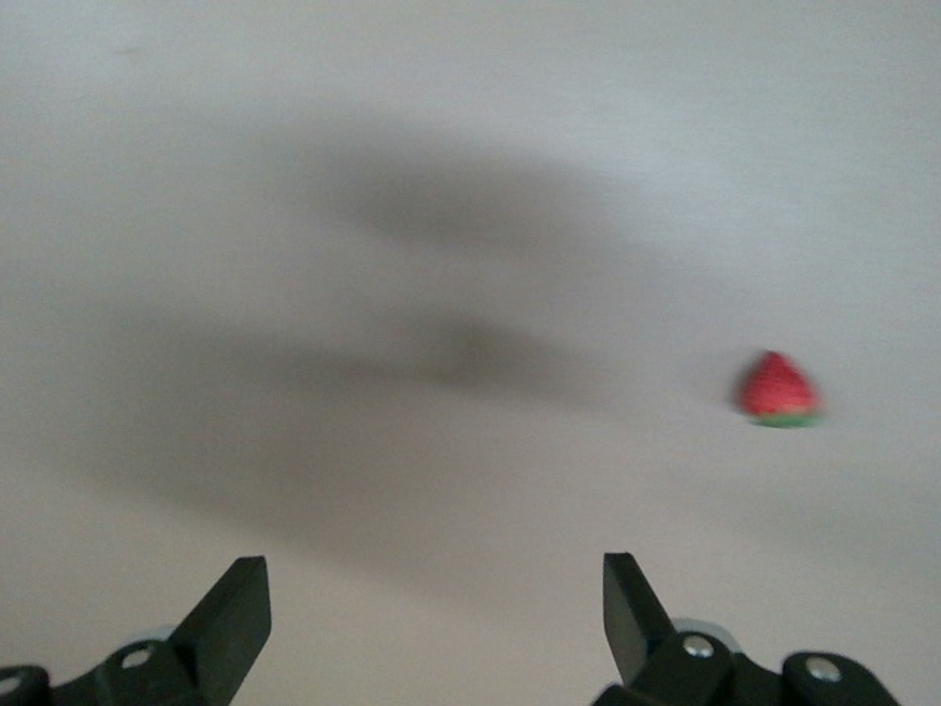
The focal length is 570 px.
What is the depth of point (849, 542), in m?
0.298
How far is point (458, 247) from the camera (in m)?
0.284
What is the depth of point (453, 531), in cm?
33.1
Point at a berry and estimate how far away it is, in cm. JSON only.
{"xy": [777, 390], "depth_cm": 27.6}
